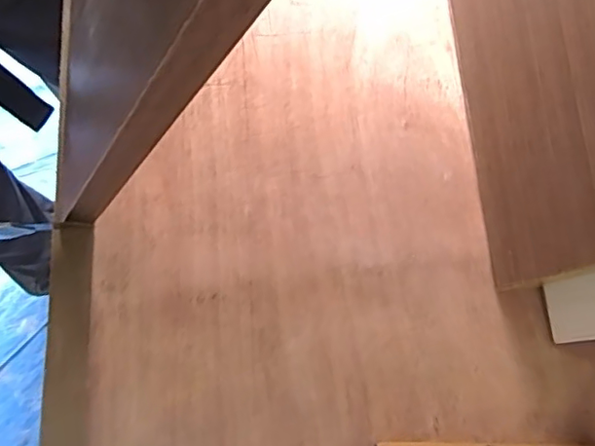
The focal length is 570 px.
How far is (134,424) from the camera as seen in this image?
1.276 ft

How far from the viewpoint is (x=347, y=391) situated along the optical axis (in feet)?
1.297

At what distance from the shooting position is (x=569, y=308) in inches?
15.40

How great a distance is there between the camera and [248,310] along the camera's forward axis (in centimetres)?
41.2

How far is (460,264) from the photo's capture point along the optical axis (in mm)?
420

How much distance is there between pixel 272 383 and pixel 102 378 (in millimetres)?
115

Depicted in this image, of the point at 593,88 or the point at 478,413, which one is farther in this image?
the point at 478,413

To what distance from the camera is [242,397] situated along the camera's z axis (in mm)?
394

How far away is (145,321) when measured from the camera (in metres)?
0.404

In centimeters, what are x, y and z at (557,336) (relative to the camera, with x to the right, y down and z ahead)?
(18.6, 8.1, 39.8)

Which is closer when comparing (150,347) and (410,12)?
(150,347)

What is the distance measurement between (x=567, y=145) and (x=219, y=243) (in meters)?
0.247

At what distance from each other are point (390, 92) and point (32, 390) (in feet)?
2.735

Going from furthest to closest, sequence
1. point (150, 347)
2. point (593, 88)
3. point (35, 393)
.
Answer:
1. point (35, 393)
2. point (150, 347)
3. point (593, 88)

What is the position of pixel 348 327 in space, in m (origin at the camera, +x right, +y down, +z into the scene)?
(0.037, 0.075, 0.407)

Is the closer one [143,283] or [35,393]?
[143,283]

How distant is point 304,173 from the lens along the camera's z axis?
43.8 cm

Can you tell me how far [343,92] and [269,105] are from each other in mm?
61

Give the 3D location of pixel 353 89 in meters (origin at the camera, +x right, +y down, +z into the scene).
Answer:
(0.046, -0.110, 0.457)

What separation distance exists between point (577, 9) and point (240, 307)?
29.8 cm

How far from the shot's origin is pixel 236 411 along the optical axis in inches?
15.40

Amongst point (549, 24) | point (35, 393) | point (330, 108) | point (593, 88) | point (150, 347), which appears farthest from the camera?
point (35, 393)

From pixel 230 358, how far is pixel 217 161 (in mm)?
149
